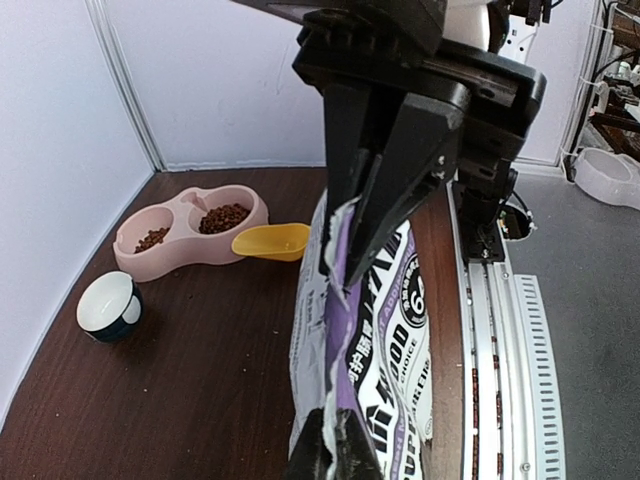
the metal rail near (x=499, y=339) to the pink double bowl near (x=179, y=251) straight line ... 0.506 meters
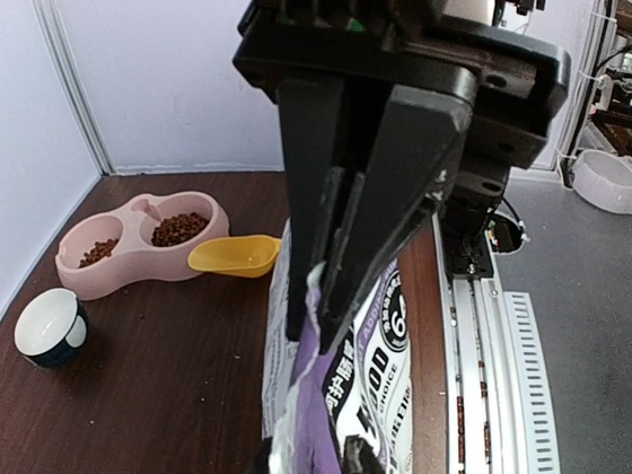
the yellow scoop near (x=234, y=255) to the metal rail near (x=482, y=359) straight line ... 0.345 meters
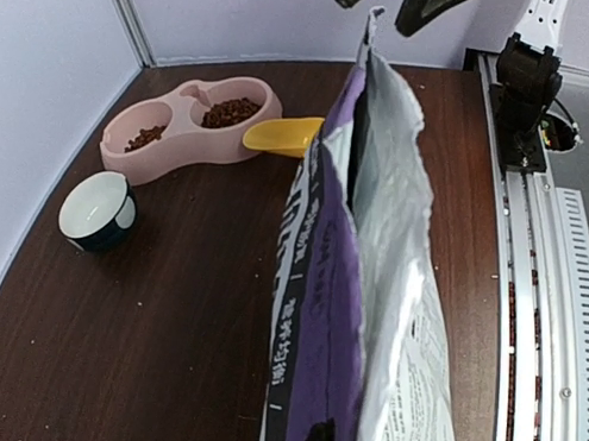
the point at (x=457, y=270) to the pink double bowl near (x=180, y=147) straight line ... 0.416 meters
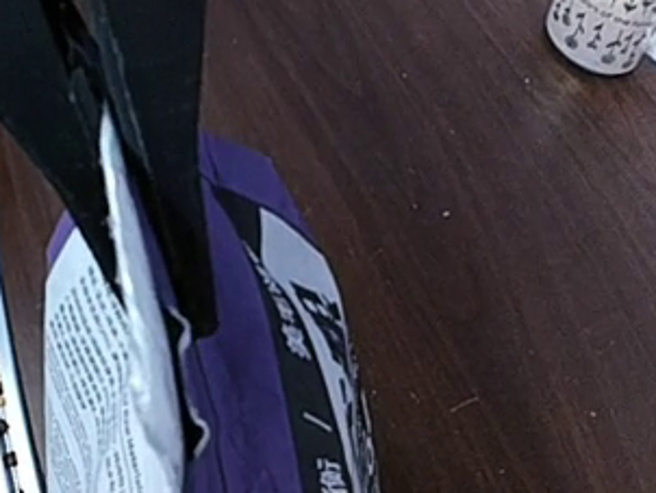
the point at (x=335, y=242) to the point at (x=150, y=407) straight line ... 0.378 meters
